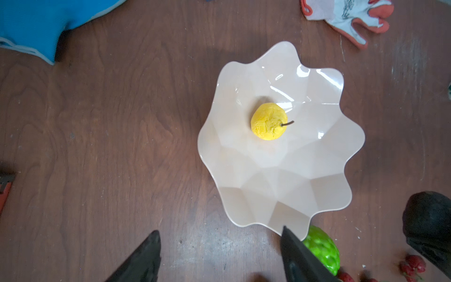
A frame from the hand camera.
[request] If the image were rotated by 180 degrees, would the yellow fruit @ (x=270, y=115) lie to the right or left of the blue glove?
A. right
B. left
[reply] B
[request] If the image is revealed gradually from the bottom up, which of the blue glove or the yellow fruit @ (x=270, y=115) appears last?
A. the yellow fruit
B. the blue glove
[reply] B
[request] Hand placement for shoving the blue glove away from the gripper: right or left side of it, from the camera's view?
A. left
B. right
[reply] B
